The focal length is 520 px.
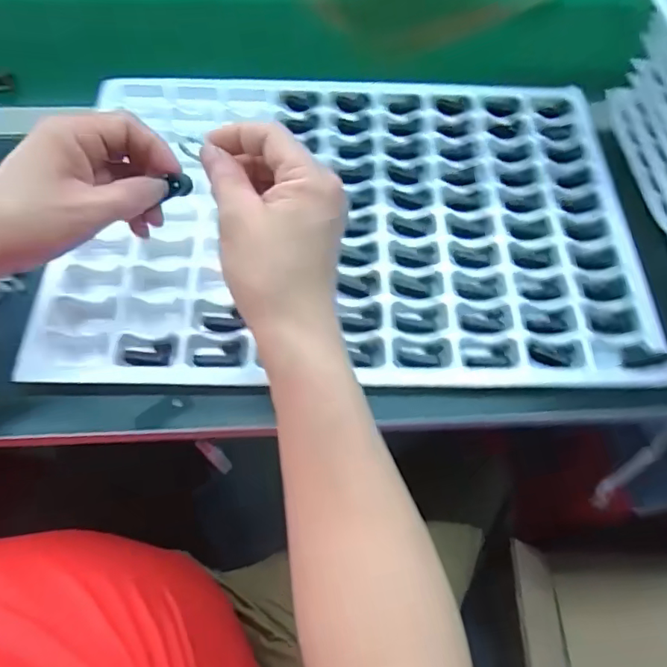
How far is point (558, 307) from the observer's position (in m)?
0.415

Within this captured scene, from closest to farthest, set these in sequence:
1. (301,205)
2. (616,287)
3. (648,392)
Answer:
1. (301,205)
2. (648,392)
3. (616,287)

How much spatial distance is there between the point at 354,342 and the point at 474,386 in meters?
0.095

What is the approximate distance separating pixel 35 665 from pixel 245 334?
0.744ft

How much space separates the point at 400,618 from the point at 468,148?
0.407 metres

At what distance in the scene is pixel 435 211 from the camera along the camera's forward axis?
1.499 ft

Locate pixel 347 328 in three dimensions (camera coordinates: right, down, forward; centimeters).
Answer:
(1.1, -0.4, 41.0)

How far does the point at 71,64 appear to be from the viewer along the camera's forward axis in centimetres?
68.5

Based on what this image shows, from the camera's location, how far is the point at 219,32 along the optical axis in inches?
27.66

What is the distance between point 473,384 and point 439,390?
0.025m

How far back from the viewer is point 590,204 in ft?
1.530

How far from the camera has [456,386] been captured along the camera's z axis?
0.383 m

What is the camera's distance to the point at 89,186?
0.334 meters

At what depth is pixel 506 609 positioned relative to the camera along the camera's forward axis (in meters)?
0.875

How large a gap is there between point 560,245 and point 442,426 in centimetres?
19.0

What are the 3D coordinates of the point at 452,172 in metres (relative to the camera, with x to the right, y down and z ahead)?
(0.111, -0.150, 0.483)

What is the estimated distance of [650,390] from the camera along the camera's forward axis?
1.256 feet

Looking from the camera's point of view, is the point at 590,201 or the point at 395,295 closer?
the point at 395,295

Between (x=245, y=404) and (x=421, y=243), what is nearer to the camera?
(x=245, y=404)

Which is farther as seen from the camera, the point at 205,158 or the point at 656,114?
the point at 656,114

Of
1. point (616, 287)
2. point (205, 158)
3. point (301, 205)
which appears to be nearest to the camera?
point (301, 205)

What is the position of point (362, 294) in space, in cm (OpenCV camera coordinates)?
(2.4, -3.2, 42.5)

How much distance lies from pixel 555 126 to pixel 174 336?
40.9 centimetres
